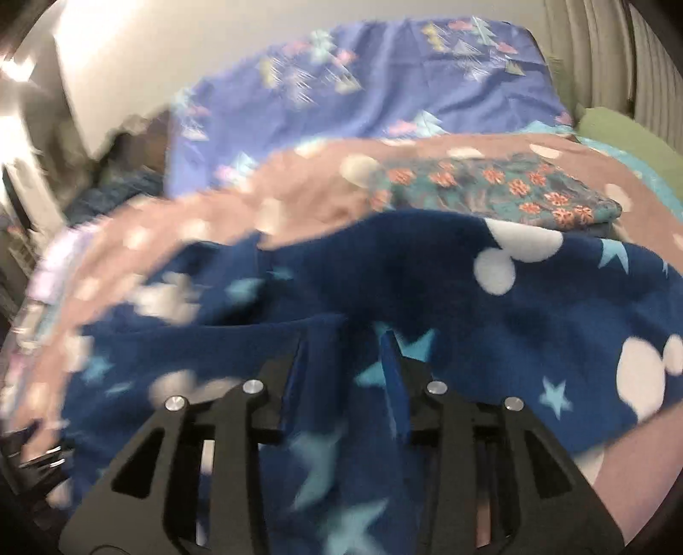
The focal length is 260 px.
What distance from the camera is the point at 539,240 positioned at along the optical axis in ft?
0.403

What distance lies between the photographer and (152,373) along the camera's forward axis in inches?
5.59

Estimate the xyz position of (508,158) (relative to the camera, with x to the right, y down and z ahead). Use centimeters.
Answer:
(15.4, -10.5, 19.1)

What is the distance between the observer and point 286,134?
747mm

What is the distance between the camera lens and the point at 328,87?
0.681 m

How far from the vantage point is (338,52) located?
0.631m

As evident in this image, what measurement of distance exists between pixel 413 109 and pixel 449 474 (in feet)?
2.787

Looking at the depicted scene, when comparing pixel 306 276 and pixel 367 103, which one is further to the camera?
pixel 367 103

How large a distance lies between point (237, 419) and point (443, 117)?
841 millimetres

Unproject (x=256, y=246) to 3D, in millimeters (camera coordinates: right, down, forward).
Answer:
(-76, -22, 225)

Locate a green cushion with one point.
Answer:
[623, 132]

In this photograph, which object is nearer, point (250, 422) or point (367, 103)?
point (250, 422)

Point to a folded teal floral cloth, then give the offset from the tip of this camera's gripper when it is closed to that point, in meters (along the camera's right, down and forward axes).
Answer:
(504, 192), offset (0.114, -0.092, 0.025)

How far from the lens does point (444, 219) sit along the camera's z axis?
0.139 metres

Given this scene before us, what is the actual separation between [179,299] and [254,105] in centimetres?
78.8

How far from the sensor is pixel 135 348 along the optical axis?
157mm

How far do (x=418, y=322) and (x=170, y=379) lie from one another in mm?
167

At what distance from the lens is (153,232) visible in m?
0.508

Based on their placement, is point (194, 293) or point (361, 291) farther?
point (194, 293)
